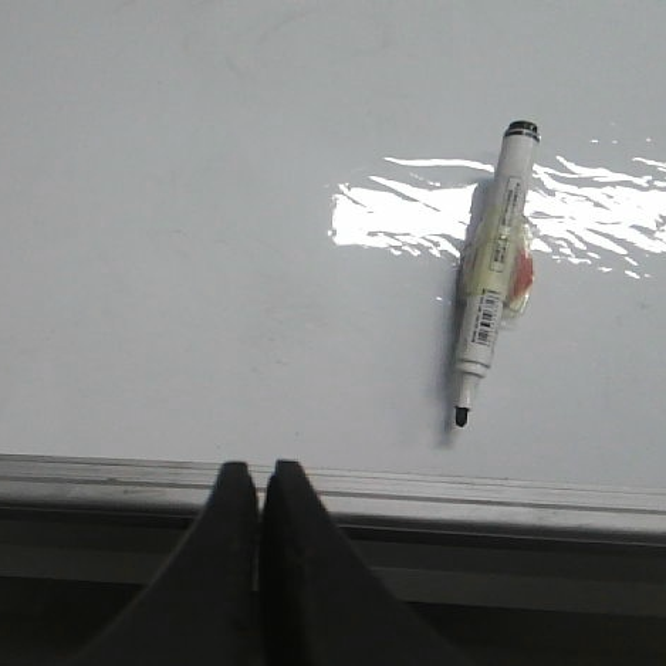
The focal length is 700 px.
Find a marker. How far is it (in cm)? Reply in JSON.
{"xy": [489, 277], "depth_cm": 28.9}
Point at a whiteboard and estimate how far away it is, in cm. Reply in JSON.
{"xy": [90, 242], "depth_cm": 32.1}
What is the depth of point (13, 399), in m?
0.30
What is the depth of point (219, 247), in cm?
32.1
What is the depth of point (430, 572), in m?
0.30
